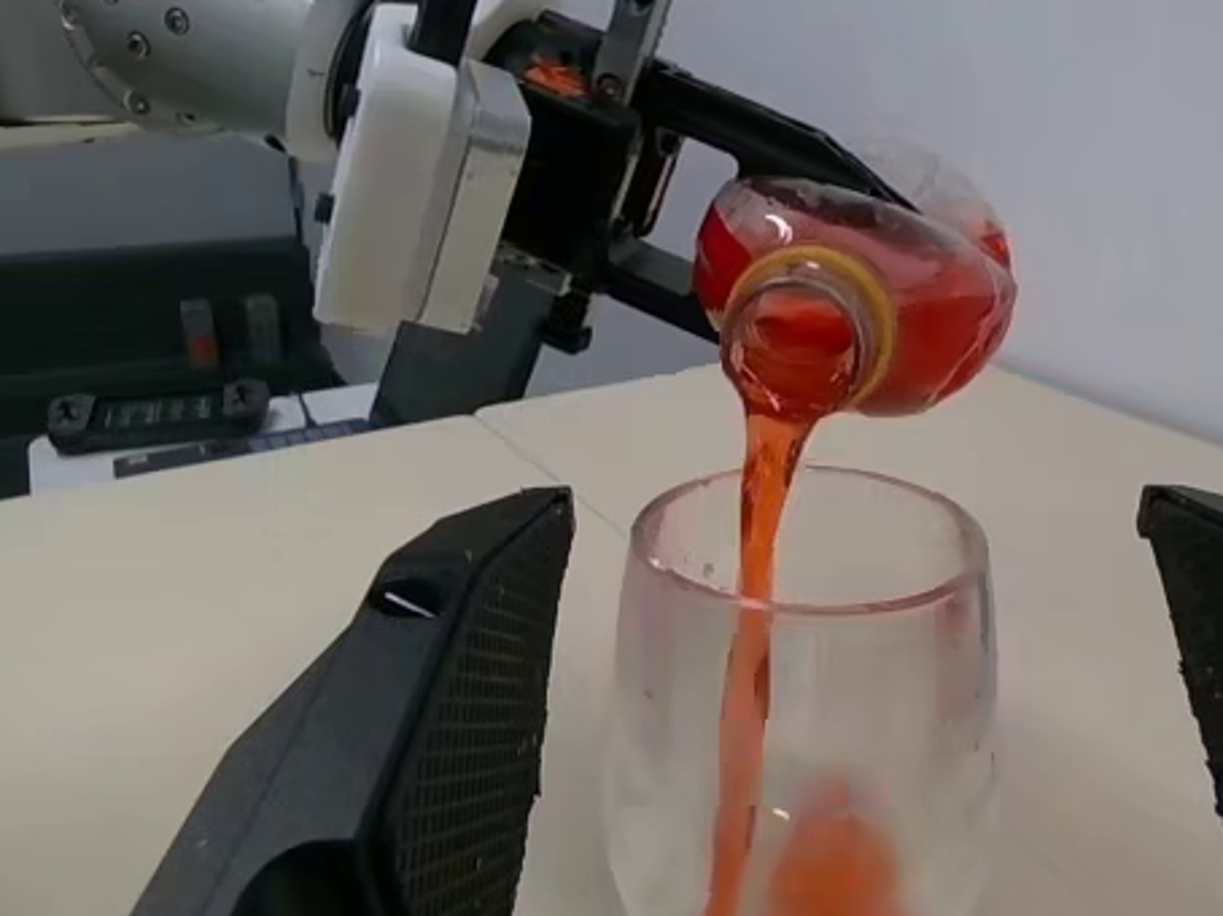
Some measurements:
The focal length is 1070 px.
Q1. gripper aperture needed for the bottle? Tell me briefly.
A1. 4.1cm, roughly.

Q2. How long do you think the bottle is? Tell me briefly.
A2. About 6.1cm.

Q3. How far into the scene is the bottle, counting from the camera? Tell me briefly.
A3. Roughly 18.0cm from the viewpoint.

